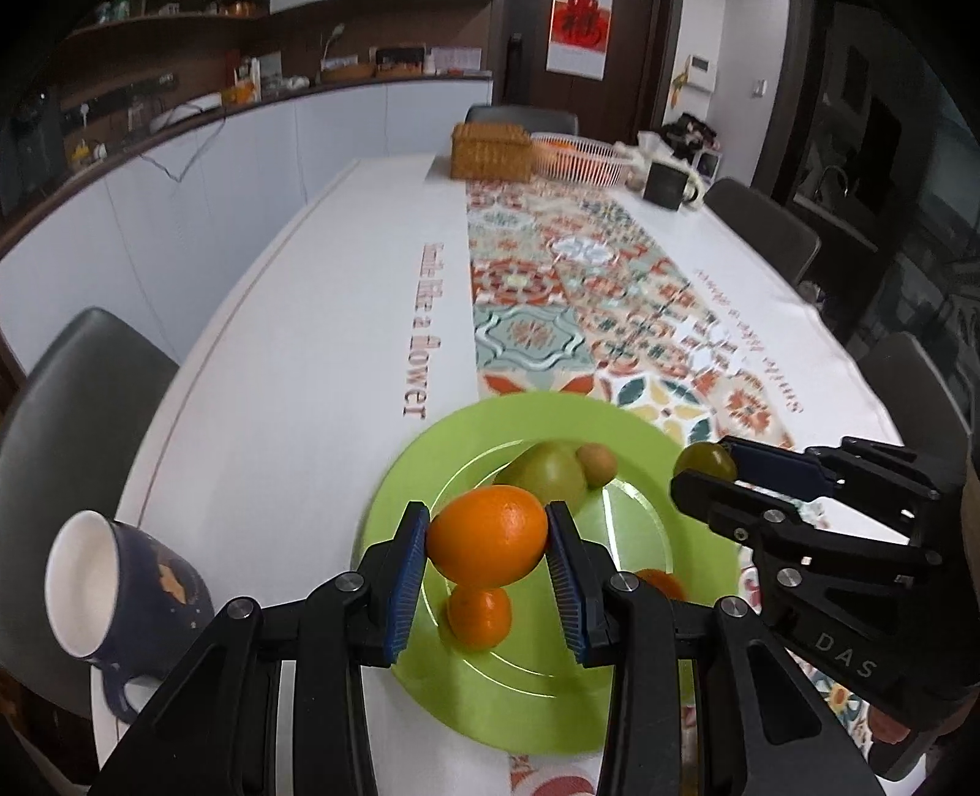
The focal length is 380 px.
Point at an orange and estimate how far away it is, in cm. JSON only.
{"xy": [488, 537], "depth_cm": 9.9}
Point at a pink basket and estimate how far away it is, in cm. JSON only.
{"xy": [569, 158], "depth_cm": 62.0}
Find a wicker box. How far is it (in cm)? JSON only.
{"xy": [484, 150], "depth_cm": 58.0}
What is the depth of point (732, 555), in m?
0.183
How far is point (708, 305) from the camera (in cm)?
40.0
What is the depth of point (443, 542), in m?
0.102
